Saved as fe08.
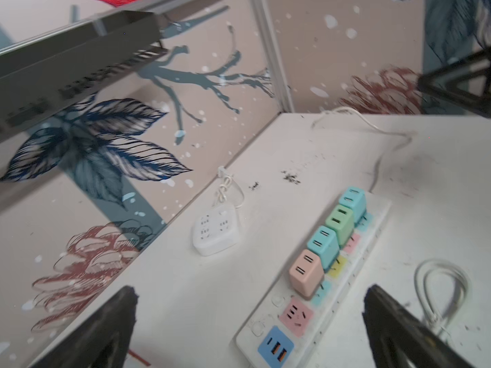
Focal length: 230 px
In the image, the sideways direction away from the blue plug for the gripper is left.
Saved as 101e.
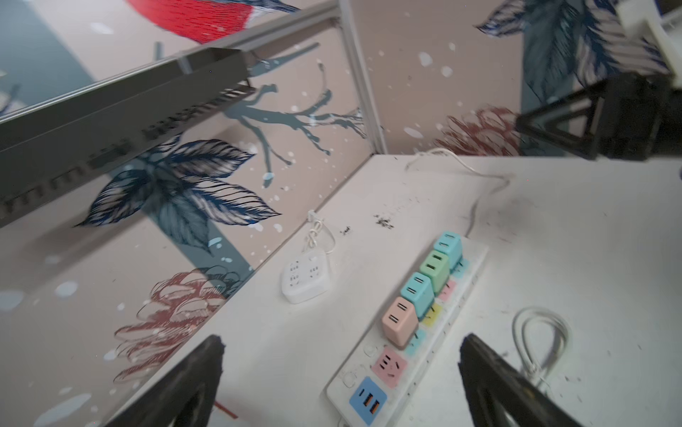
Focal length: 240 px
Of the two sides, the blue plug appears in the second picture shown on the right.
